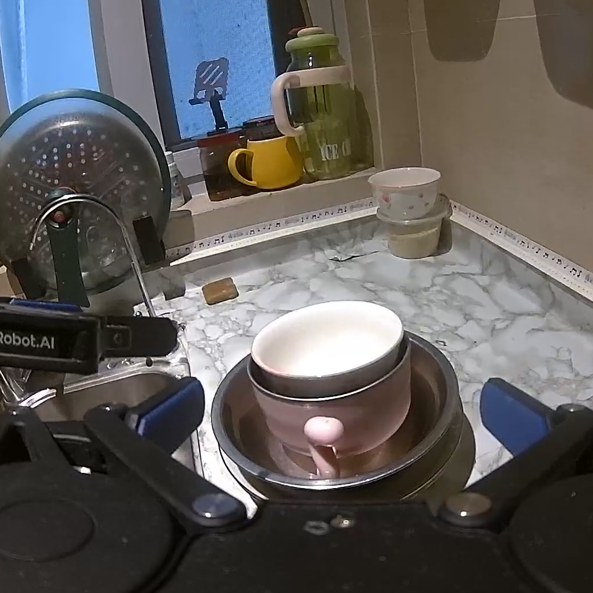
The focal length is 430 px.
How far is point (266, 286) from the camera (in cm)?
65.7
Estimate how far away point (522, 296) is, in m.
0.547
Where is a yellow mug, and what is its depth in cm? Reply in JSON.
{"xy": [274, 160], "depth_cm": 65.4}
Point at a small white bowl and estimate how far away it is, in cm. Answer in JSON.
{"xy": [405, 194], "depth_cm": 61.3}
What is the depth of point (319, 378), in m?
0.266
